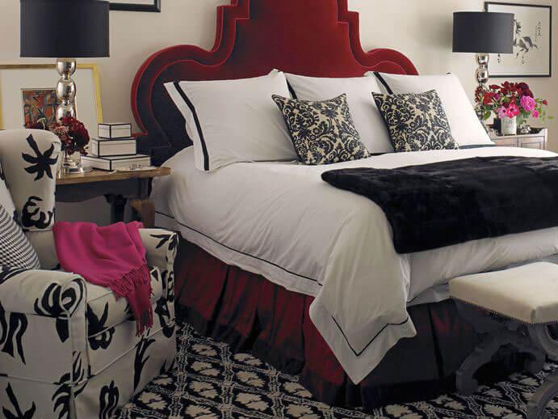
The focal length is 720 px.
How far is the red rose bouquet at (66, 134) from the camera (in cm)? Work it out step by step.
Edge pixels: (36, 119), (87, 154)
Physical size: about 29.1 cm
Size in pixels = sqrt((87 - 36)^2 + (154 - 119)^2) = 62 px
Distance = focal length * physical size / size in pixels = 720 * 29.1 / 62 = 337.9 cm
